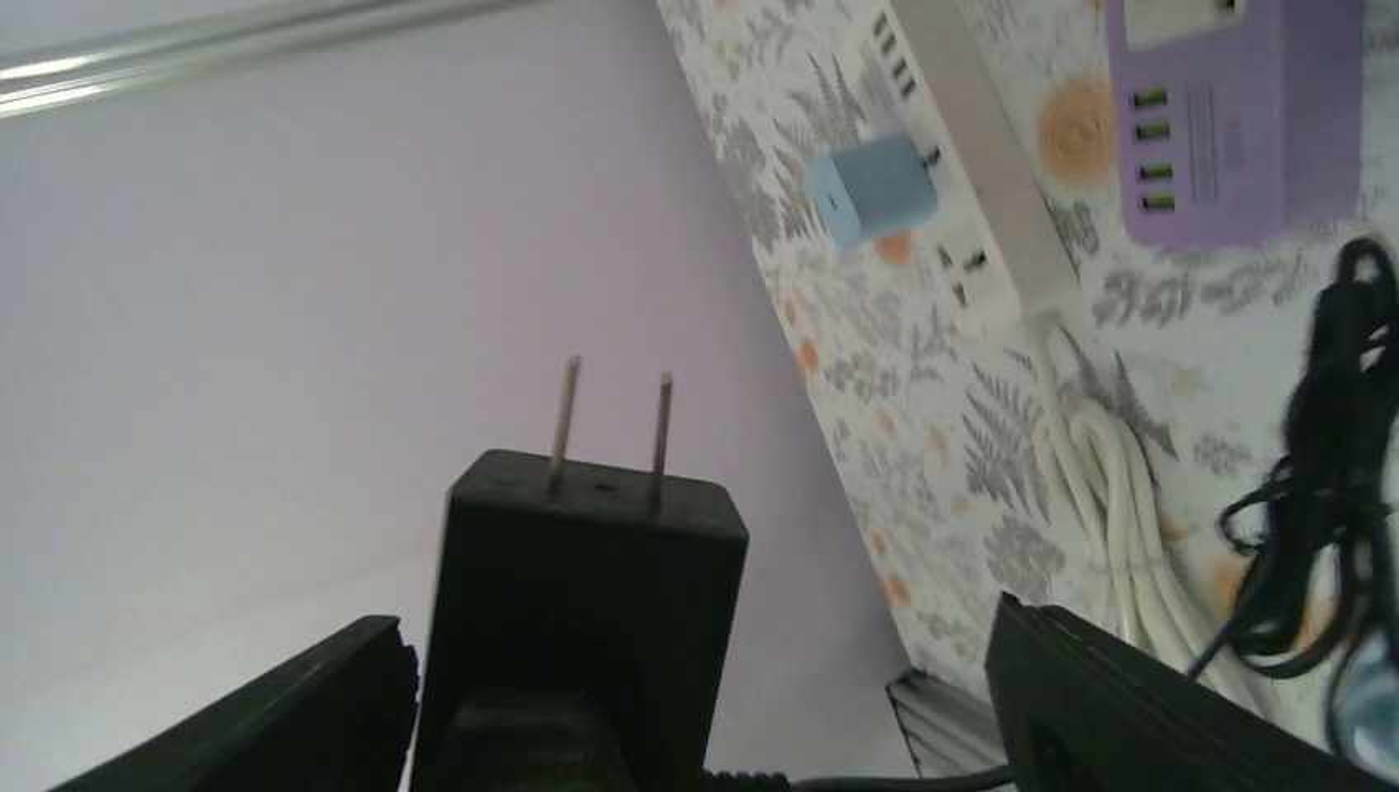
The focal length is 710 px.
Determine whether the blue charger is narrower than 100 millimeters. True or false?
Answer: true
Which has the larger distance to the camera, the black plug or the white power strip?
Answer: the white power strip
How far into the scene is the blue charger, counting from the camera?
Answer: 309 millimeters
